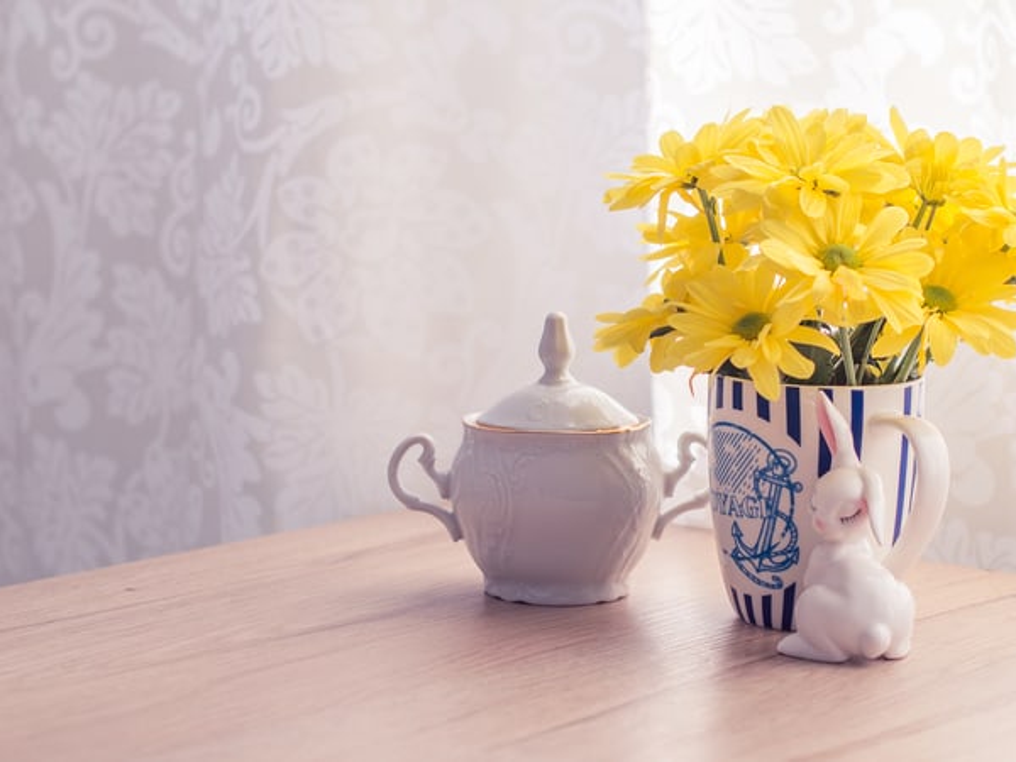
camera to the white rabbit figurine at pixel (x=849, y=554) distance pls
Spell it out.
one thousand seventy-three millimetres
Determine whether the blue and white striped mug at pixel (x=788, y=480) is positioned at a distance of less than 2600 millimetres from the camera.
yes
If I drew a straight line from the bouquet of yellow flowers at pixel (x=837, y=253) to the point at (x=945, y=100), how long would it be? Spell it out.
two hundred seventy-two millimetres
Am I right that the white sugar bowl at pixel (x=552, y=486) is closer to the camera than the point at (x=464, y=131), or not?
yes
The white sugar bowl at pixel (x=552, y=486) to the blue and white striped mug at pixel (x=788, y=480), how far? Spell it out.
one hundred twenty-nine millimetres
Find the distance between the point at (x=945, y=100) and the camera. Spell it out.
one thousand two hundred ninety-seven millimetres
Next, the distance between the white rabbit figurine at pixel (x=849, y=554) and the sugar bowl lid at pixel (x=557, y=395). Spell it out.
one hundred ninety-seven millimetres
Given 2000 millimetres, is the sugar bowl lid at pixel (x=557, y=395) nearer the camera than that?
yes
